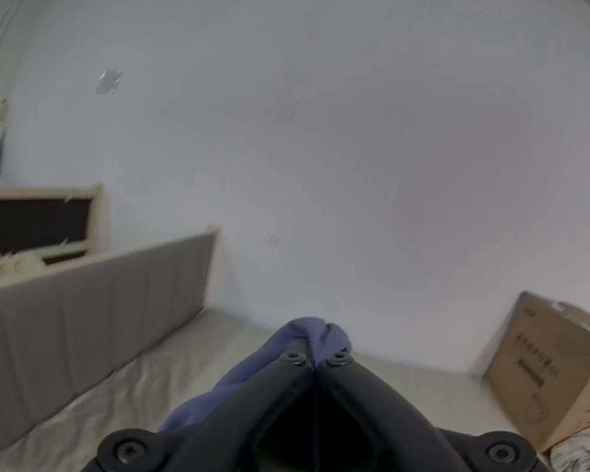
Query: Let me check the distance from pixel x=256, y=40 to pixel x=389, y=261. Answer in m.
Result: about 1.238 m
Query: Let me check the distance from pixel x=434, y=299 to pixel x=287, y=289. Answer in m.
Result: about 0.671 m
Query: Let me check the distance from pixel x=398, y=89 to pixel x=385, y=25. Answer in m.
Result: about 0.361 m
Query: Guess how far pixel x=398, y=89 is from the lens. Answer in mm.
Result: about 1008 mm
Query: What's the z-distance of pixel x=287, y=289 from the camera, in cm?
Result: about 122.0 cm
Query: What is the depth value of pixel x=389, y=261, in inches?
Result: about 43.9 in
